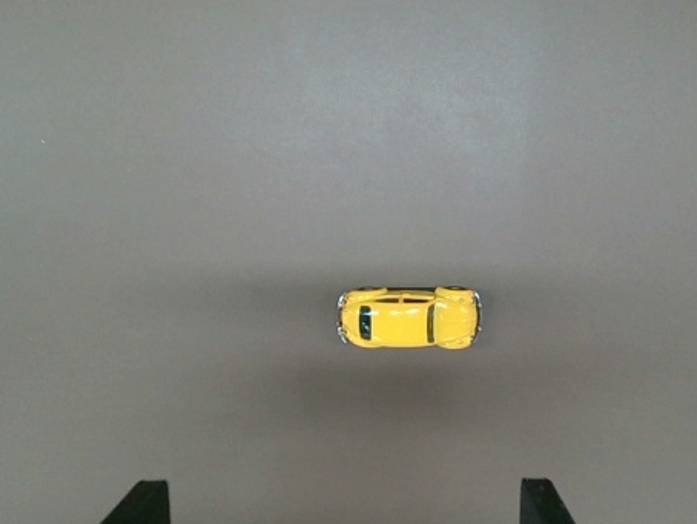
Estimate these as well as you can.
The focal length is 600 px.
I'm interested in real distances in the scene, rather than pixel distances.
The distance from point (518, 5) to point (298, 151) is 20 cm.
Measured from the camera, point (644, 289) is 46 cm away.
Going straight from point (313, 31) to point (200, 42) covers 9 cm.
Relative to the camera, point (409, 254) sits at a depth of 47 cm.
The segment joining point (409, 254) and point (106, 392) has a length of 28 cm.
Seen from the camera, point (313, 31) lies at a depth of 45 cm.
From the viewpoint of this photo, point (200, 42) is 45 cm away.
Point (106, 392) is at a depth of 51 cm.
